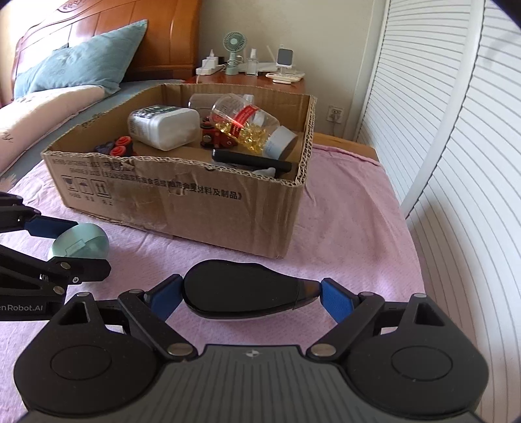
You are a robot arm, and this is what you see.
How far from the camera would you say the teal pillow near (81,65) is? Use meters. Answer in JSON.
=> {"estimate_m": 0.691}
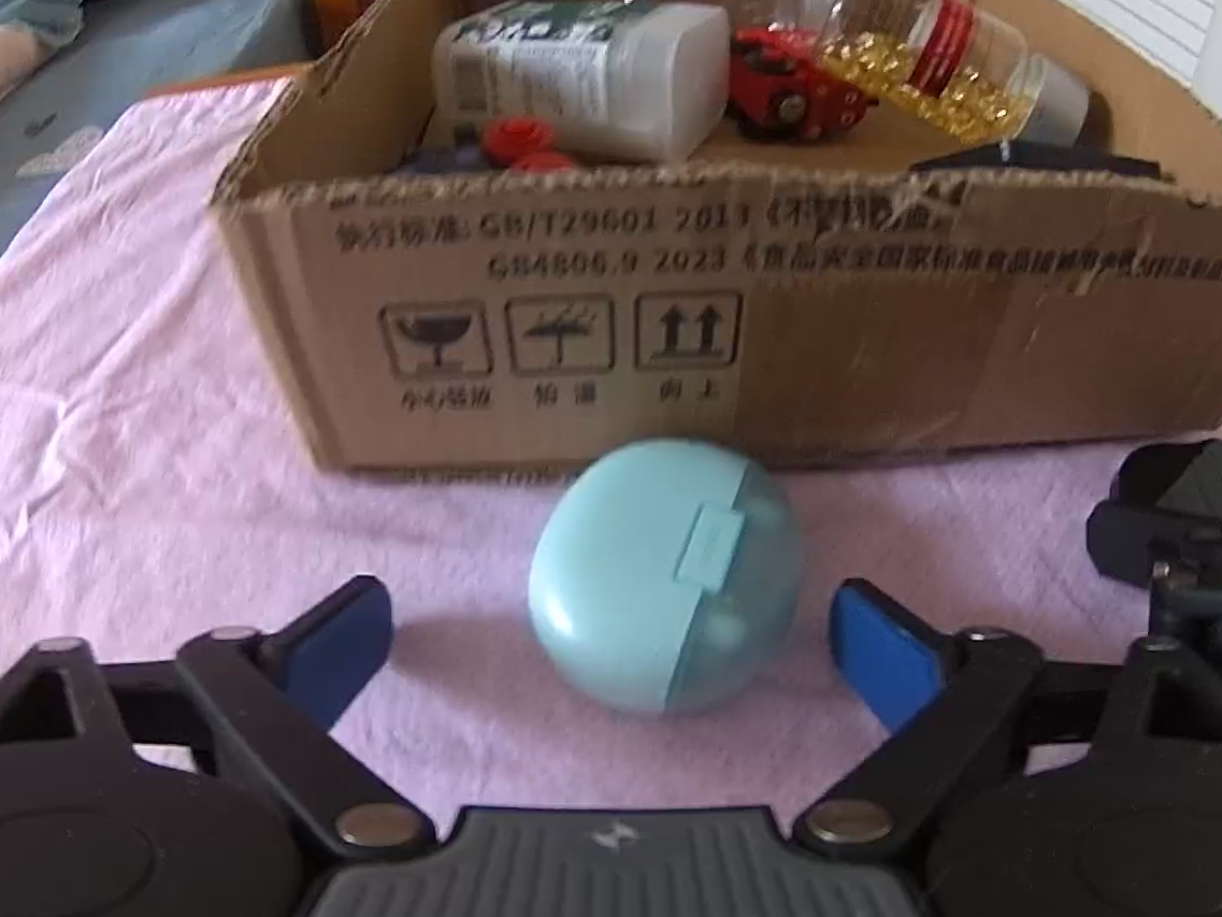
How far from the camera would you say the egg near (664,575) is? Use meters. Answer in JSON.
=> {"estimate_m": 0.141}
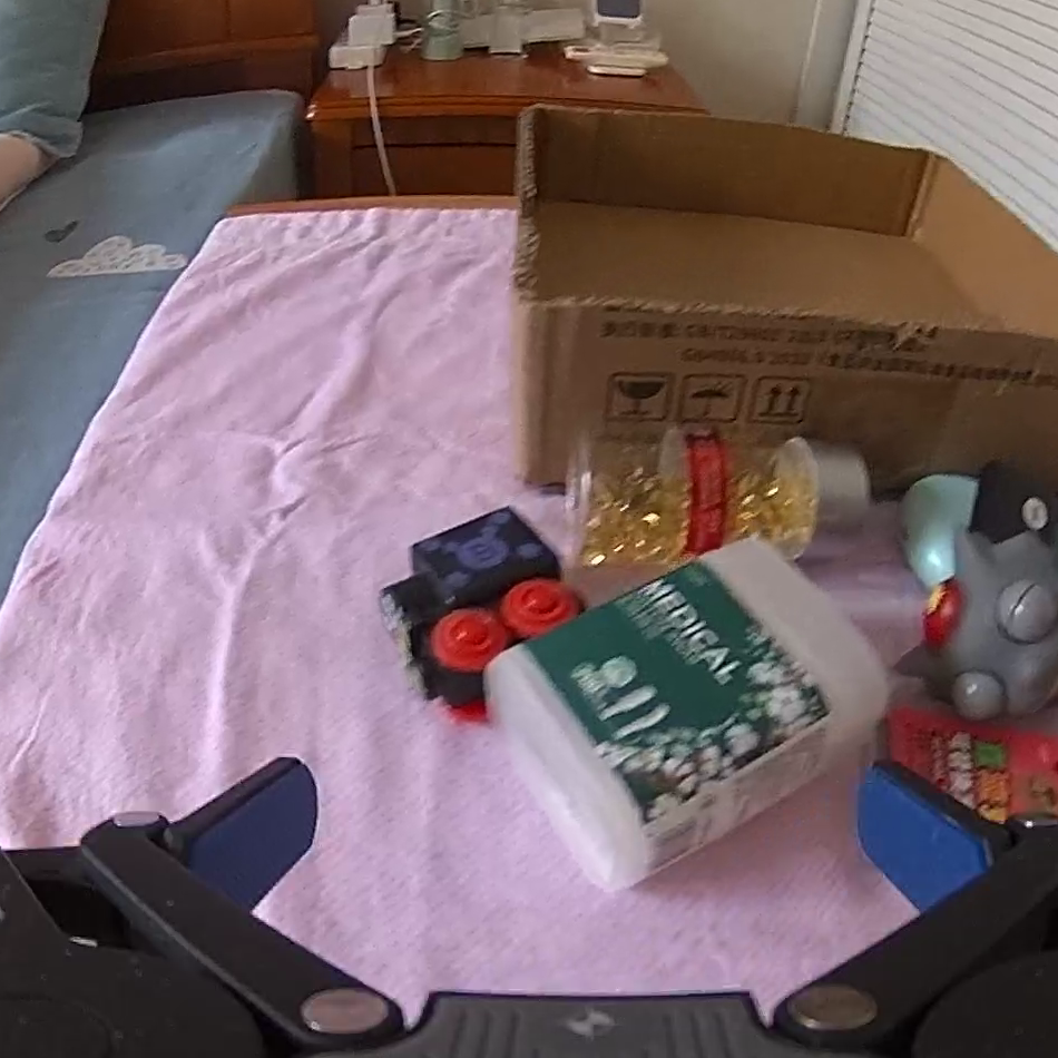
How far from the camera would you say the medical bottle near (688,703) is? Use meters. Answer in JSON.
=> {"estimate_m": 0.187}
